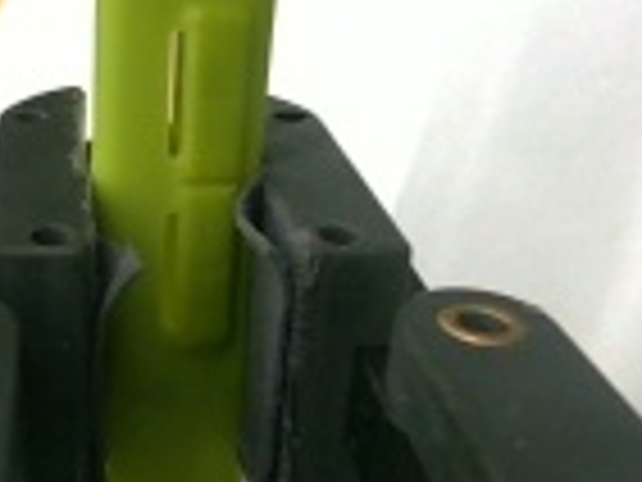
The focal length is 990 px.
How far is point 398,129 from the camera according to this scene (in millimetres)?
264

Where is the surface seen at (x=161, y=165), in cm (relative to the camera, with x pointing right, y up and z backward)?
(-1.5, 0.7, -9.4)

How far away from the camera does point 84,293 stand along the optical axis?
0.270ft

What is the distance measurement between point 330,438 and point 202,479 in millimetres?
19

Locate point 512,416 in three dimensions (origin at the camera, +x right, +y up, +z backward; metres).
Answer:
(0.012, -0.012, -0.071)

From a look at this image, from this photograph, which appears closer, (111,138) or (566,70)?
(111,138)

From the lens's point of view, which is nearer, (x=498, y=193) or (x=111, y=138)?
(x=111, y=138)

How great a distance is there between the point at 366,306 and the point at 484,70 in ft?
0.584

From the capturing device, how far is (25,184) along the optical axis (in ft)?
0.297

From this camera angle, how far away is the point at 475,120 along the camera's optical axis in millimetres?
249

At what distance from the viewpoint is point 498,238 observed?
23.0cm

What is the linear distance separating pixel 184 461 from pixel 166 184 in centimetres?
2.9

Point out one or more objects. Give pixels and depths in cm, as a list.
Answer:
- case [188,11]: 8.9 cm

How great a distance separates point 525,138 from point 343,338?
0.160 metres

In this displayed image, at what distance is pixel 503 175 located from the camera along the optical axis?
0.236 metres

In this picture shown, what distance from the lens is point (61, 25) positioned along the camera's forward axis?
16.64 inches

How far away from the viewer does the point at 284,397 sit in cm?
9.1
